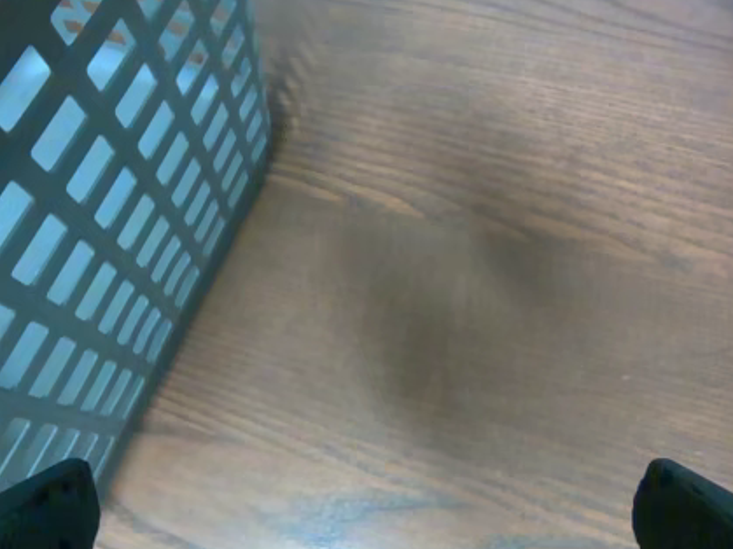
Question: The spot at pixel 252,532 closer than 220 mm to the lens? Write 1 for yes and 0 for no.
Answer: 0

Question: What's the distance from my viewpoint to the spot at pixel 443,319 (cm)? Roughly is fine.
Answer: 38 cm.

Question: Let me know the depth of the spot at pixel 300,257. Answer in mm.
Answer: 403 mm.

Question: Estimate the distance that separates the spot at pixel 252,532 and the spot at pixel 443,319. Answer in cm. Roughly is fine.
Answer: 18 cm.

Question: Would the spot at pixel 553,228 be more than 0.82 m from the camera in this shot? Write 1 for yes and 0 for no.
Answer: 0

